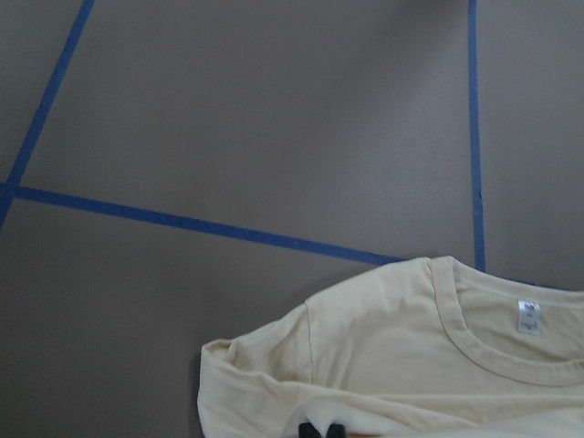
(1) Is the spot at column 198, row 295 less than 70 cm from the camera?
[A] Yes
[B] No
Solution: [A] Yes
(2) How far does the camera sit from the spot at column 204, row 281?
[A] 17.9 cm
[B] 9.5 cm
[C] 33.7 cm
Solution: [C] 33.7 cm
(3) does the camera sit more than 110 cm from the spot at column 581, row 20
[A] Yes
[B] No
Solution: [B] No
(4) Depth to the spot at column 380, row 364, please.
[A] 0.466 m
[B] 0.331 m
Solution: [B] 0.331 m
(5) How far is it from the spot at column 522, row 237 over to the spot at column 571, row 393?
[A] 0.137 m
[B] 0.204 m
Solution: [A] 0.137 m
